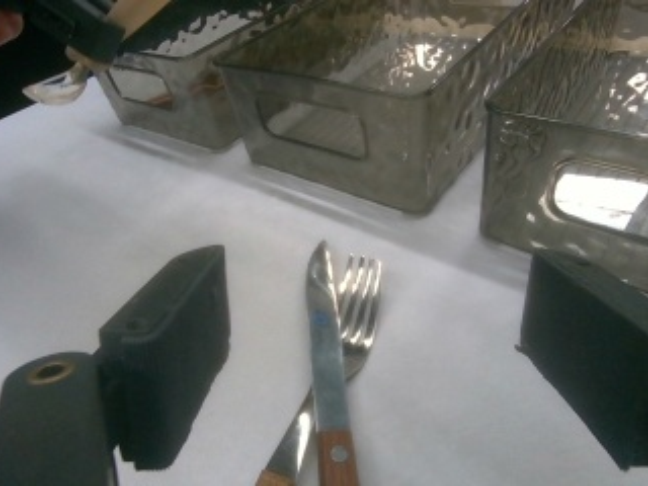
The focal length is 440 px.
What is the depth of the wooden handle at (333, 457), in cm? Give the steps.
True span ≈ 1.3 cm
Opposite edges: (318, 457), (355, 457)
Span in the image = 355 - 318 = 37 px
Depth = focal length * true span / span in the image = 440 * 1.3 / 37 = 15.5 cm
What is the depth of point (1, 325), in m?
0.249
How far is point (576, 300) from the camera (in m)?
0.081
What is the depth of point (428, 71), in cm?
39.0
